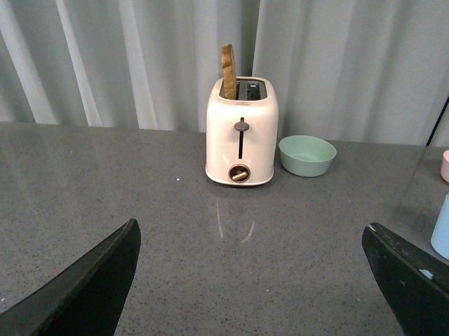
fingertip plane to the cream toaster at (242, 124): 35.2 cm
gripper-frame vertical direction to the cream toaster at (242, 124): down
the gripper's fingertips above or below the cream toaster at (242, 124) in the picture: below
